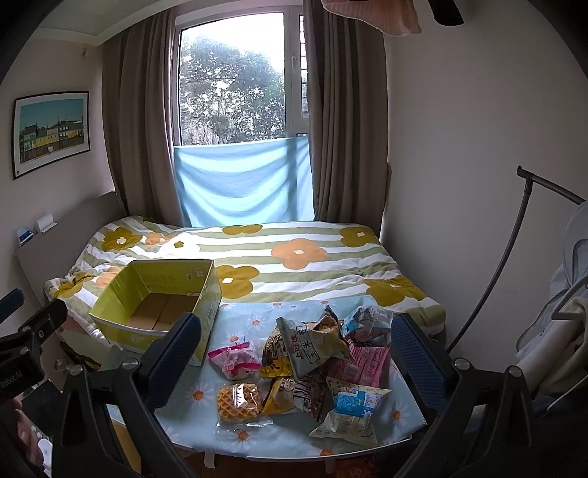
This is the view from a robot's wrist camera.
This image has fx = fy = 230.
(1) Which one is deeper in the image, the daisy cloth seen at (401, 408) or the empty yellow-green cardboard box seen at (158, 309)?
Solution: Farther: the empty yellow-green cardboard box
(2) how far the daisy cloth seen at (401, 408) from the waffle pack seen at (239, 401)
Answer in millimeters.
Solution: Looks like 289 mm.
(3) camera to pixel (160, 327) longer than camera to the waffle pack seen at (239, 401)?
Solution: yes
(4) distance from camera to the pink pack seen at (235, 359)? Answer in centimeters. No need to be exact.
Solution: Close to 40 cm.
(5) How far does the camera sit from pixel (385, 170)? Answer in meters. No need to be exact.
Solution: Estimated at 1.35 m.
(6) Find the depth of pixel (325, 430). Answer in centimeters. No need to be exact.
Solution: Close to 27 cm.
